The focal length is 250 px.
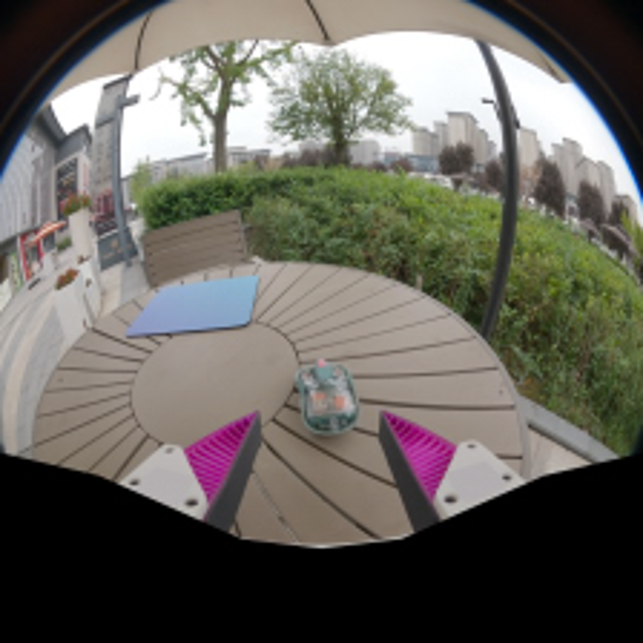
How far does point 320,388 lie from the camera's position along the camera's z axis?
0.804 feet

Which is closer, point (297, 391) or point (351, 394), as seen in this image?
point (351, 394)

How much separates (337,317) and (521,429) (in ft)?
1.058

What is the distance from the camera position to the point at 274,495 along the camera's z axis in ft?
0.568

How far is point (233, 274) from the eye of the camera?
0.590 metres

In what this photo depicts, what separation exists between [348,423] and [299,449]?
5.3 cm

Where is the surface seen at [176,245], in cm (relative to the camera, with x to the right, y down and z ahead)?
(-63.3, -32.8, 92.8)

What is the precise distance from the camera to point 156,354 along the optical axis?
1.086 ft

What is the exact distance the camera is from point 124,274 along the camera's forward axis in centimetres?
308.4

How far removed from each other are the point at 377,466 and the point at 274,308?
317 millimetres

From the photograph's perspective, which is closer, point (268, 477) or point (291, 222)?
point (268, 477)

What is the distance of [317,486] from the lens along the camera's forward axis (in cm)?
18.1

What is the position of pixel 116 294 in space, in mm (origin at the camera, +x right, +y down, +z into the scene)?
(-2731, -350, 2467)

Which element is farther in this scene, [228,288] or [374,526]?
[228,288]

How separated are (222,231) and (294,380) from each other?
960 millimetres

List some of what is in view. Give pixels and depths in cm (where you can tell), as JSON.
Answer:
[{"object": "green hedge", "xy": [432, 216]}, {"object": "small grey-green mouse", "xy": [325, 397], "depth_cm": 23.5}, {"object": "round wooden slatted table", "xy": [403, 345], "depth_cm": 33.9}, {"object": "dark parasol pole", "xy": [512, 202], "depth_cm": 48.6}]

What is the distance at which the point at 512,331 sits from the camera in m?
1.097

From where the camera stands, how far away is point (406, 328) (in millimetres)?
375
